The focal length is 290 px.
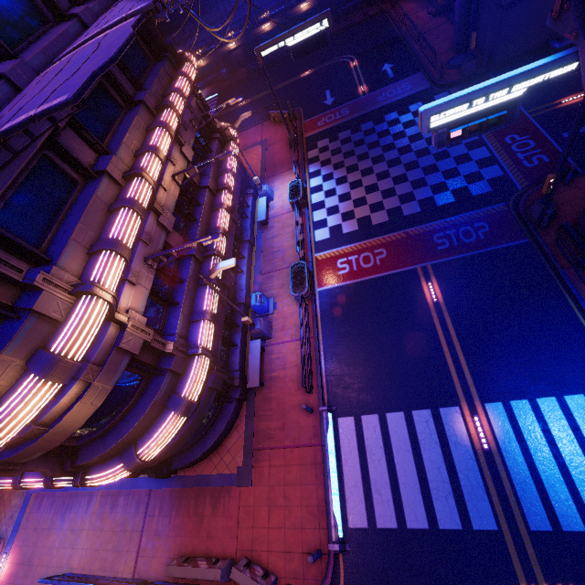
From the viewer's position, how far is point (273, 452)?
1302 centimetres

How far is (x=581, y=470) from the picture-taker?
937cm

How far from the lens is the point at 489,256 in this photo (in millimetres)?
14070

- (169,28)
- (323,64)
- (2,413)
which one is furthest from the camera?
(169,28)

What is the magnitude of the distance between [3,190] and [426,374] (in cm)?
1501

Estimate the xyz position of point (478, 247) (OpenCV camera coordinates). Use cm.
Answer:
(923, -225, 1452)

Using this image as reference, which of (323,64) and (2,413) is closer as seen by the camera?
(2,413)

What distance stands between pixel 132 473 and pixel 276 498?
6.19 metres

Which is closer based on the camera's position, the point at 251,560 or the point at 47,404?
the point at 47,404

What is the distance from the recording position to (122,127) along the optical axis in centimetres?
1166

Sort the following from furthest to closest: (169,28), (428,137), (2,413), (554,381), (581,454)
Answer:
(169,28), (428,137), (554,381), (581,454), (2,413)

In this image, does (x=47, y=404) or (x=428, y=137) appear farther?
(x=428, y=137)

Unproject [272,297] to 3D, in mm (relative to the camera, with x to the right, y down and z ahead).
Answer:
(-1180, 302, 17562)

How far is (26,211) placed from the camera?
26.4ft

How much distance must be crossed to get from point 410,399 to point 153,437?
395 inches

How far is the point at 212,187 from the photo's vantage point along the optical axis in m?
16.6

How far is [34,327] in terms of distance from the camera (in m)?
7.02

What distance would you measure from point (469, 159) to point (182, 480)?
2345 centimetres

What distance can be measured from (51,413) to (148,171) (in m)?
8.36

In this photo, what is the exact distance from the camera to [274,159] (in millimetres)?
25375

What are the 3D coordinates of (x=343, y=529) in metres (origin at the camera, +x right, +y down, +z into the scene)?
(1.88, 8.81, 10.86)

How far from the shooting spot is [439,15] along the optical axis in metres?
27.4

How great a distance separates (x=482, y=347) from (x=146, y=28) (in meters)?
22.1
